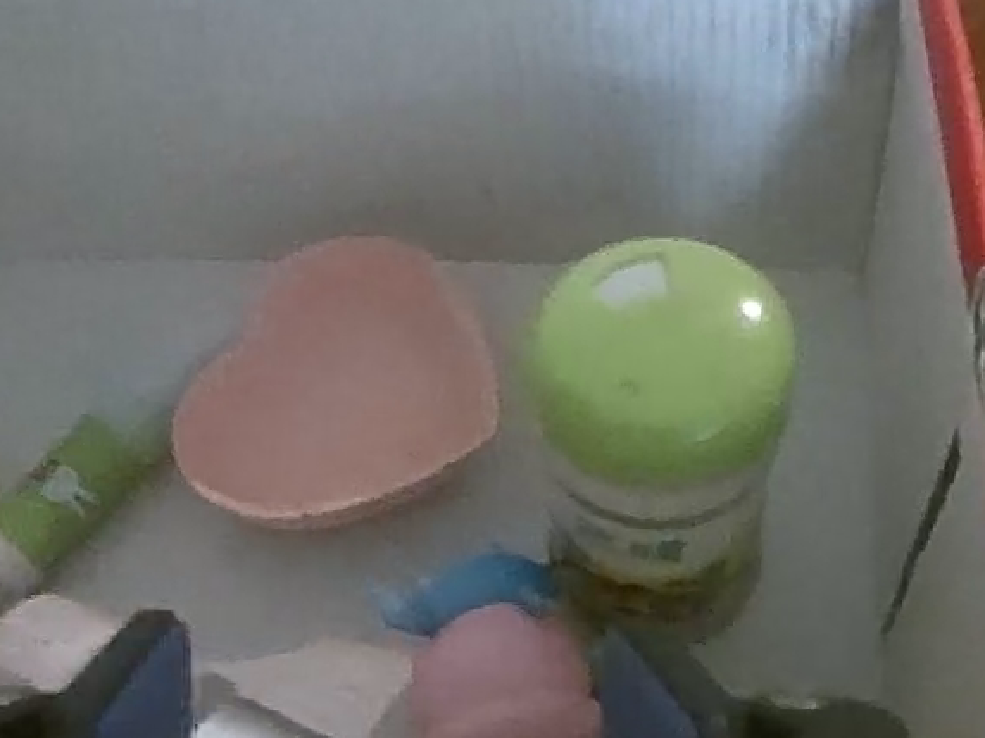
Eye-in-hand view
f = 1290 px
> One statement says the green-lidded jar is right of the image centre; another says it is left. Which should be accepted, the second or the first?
the first
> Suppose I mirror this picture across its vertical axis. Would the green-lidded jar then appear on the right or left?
left
